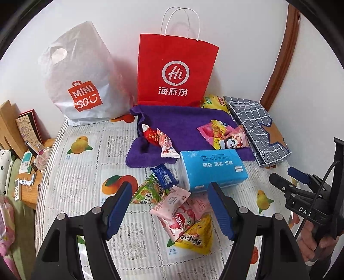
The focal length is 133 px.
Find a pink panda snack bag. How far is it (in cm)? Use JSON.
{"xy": [225, 136], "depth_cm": 34.2}
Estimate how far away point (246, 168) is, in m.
0.353
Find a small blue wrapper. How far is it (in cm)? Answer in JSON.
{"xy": [164, 176], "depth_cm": 27.8}
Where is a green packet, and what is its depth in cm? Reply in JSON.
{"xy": [148, 193], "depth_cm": 22.6}
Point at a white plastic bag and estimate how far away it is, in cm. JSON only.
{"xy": [80, 80], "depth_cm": 24.6}
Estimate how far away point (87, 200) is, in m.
0.232
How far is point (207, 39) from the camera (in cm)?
35.8
